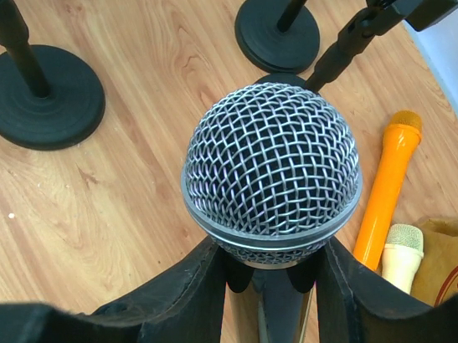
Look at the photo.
Prompt: Let's figure out how wide the microphone at 271,173 is. (Unit: cm)
Response: 4.7 cm or so.

Prompt: If you stretched a string from the microphone at 271,173 straight to the orange cylinder at 402,133, how long would it be? (Unit: cm)
Response: About 41.2 cm, straight-line.

Prompt: Guess how far the microphone at 271,173 is from the lens. (Unit: cm)
Response: It's 8.5 cm away.

Prompt: distance from camera to the orange cylinder? (Unit: cm)
Response: I'd say 45.4 cm.

